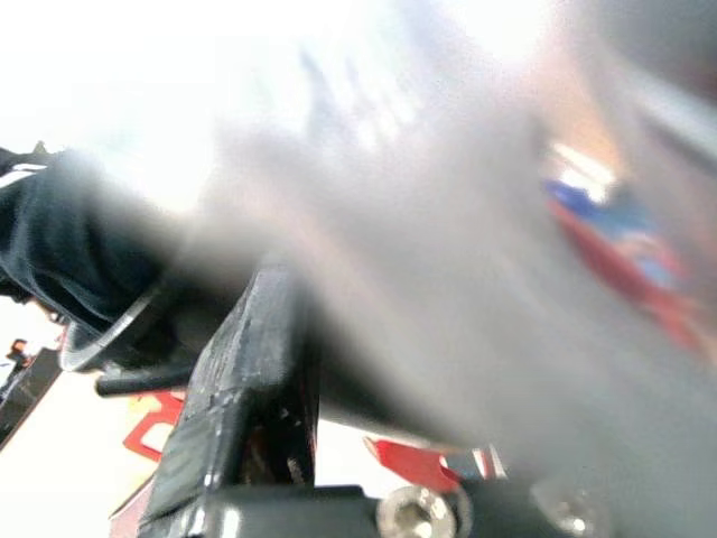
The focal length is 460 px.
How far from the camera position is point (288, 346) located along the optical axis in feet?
0.203

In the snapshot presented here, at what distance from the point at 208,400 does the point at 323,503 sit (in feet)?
0.065

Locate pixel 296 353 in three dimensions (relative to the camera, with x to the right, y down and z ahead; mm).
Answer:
(-9, 12, 62)

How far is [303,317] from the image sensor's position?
0.219 feet

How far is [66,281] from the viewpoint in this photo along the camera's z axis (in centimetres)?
14.0

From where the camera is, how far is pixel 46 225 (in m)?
0.140

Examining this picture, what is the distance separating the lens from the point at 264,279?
7.1 cm

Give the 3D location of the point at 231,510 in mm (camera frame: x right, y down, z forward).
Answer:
(-15, 29, 54)

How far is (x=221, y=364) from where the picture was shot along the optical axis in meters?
0.063

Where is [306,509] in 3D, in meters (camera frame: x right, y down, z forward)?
(-0.006, 0.028, 0.052)

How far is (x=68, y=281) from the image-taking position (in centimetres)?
13.9

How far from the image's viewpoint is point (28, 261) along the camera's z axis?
0.140 metres

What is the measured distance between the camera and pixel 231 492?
5.3 centimetres

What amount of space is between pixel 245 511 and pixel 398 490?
0.018 meters
